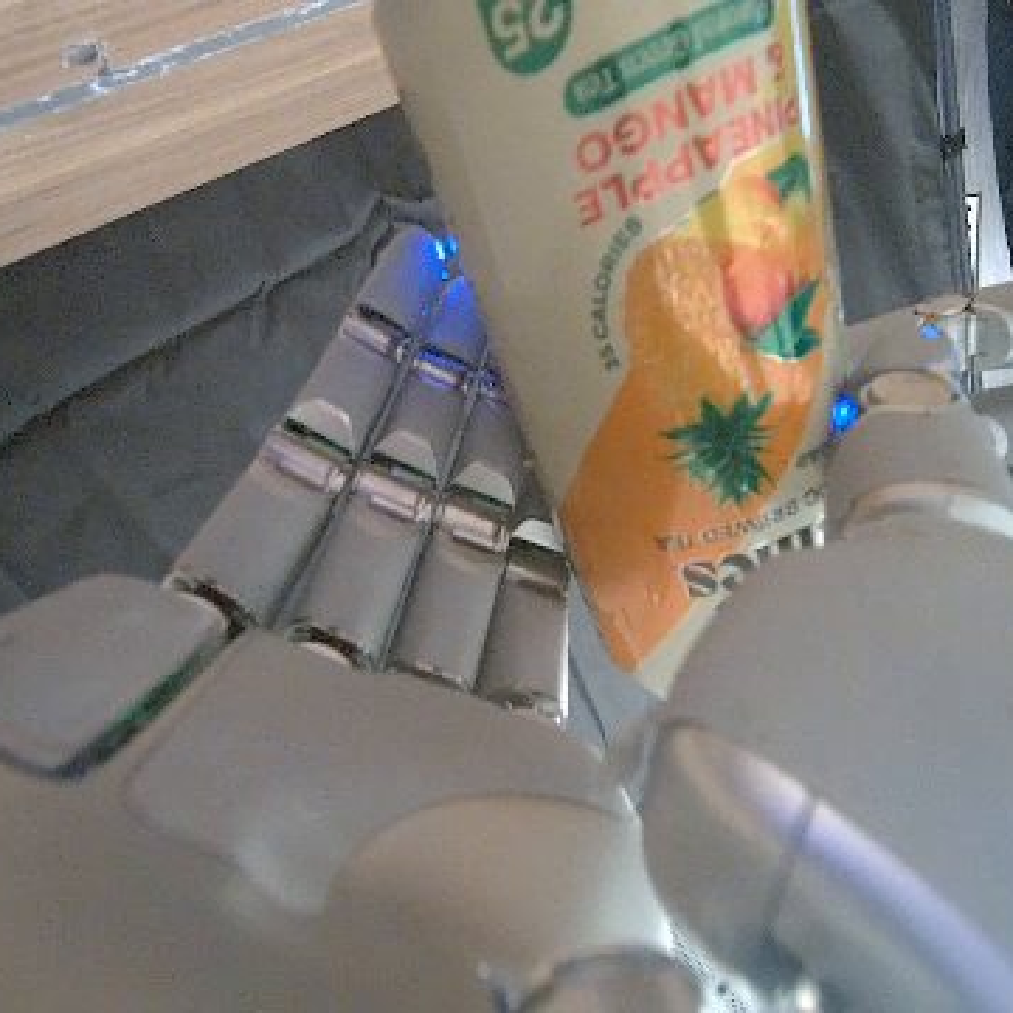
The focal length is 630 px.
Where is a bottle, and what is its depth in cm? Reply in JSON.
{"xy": [612, 116], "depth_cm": 8.5}
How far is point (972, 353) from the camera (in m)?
0.158
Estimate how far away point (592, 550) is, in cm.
11.1
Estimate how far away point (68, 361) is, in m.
0.463
